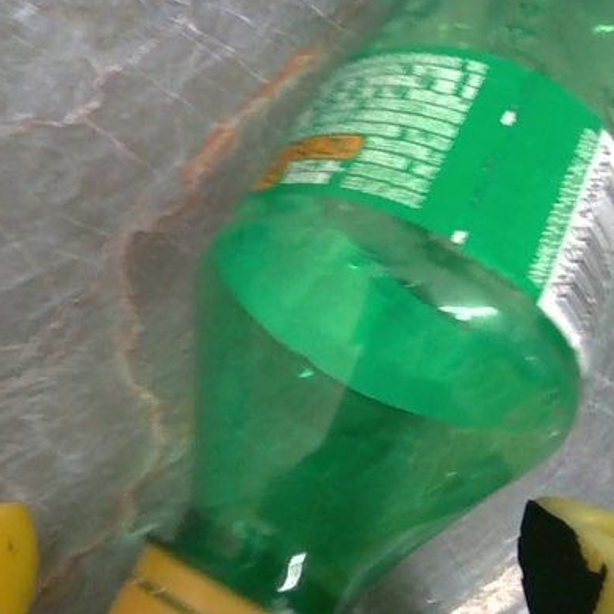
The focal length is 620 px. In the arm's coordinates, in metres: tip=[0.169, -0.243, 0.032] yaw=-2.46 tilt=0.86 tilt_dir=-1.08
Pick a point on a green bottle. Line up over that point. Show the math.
Green bottle: pixel (398, 320)
Going straight down, the gripper lands at: (272, 533)
Offset right in the image ≈ 0.008 m
Offset up in the image ≈ 0.023 m
Image right, in the arm's axes = (cos(yaw), sin(yaw)) = (cos(-2.46), sin(-2.46)) = (-0.777, -0.630)
Image up, in the arm's axes = (-sin(yaw), cos(yaw)) = (0.630, -0.777)
Move = offset right · image right + offset up · image up = 0.008 · (-0.777, -0.630) + 0.023 · (0.630, -0.777) = (0.008, -0.023) m
Goal = tip + move = (0.169, -0.243) + (0.008, -0.023) = (0.177, -0.266) m
Distance to move = √(0.008² + (-0.023)²) = 0.024 m
Lined up before moving (within 0.02 m)? 0.024 ≥ 0.02, so no
